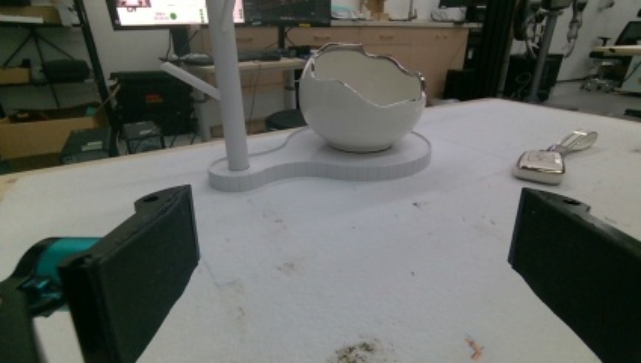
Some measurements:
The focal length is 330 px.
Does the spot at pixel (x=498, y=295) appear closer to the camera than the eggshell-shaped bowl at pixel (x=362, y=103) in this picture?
yes
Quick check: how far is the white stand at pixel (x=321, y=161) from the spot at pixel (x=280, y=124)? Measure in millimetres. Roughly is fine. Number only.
938
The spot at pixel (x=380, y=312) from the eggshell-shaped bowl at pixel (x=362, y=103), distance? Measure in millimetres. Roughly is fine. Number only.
192
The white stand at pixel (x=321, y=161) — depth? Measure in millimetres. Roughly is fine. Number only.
328
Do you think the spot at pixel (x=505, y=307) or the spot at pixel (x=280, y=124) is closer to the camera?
spot at pixel (x=505, y=307)
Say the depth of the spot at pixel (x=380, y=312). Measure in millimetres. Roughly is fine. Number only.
171
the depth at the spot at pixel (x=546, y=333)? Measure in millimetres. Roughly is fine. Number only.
158
